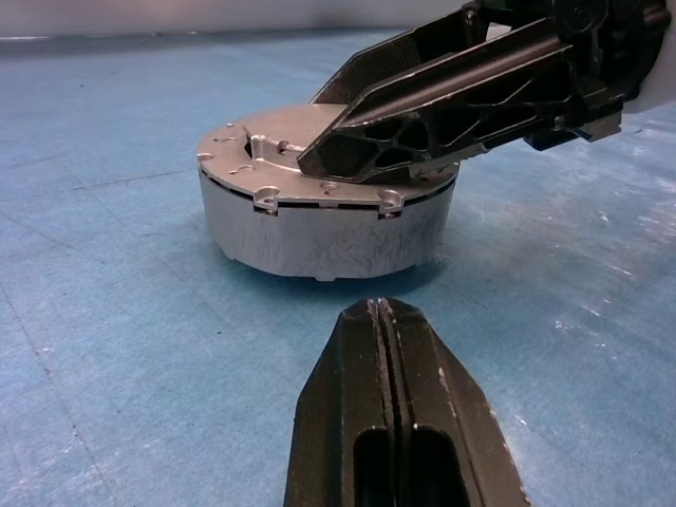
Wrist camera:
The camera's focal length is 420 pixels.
Prompt: what is distance of the spot at pixel 312,207 to the camera
Response: Its depth is about 12.2 cm.

Prompt: Depth estimate for the spot at pixel 72,308, please.
Response: Maybe 12.7 cm.

Prompt: Is the spot at pixel 654,156 in front of the spot at pixel 233,200, as seen from the camera? (Y/N)
Response: N

